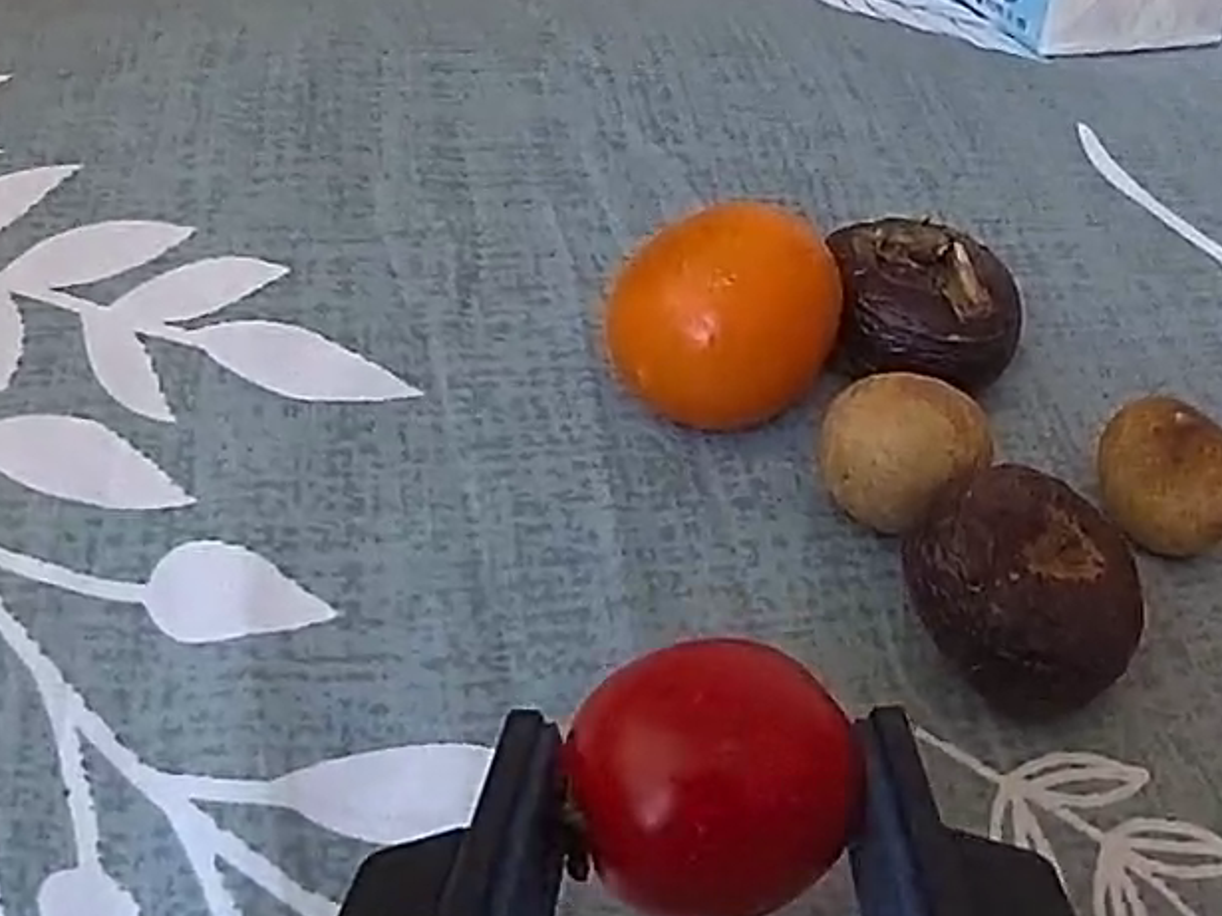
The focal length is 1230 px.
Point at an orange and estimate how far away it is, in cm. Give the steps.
Position in the image: (724, 310)
Opposite edges: (603, 316), (843, 316)
Apparent span = 843 - 603 = 240 px
True span ≈ 4.0 cm
Depth = focal length × true span / apparent span = 1230 × 4.0 / 240 = 20.5 cm
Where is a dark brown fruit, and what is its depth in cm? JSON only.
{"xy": [928, 305], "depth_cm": 21.5}
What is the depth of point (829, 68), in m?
0.303
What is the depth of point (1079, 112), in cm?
31.3
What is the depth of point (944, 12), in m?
0.349
